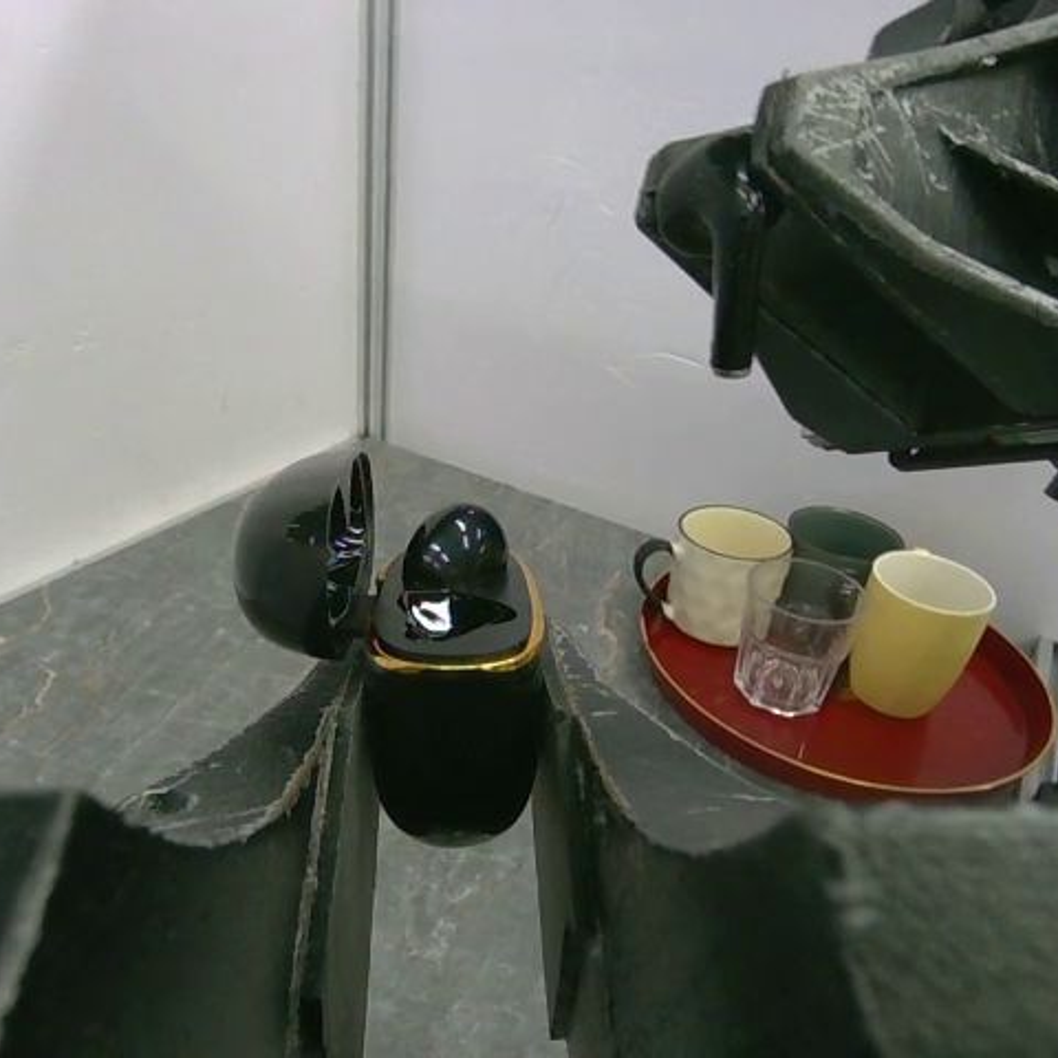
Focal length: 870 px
the yellow ceramic cup at (931,607) length estimate (inches)	5
the yellow ceramic cup at (931,607) distance to camera (inches)	22
the dark green cup at (843,538) ↔ the yellow ceramic cup at (931,607) distance (inches)	5
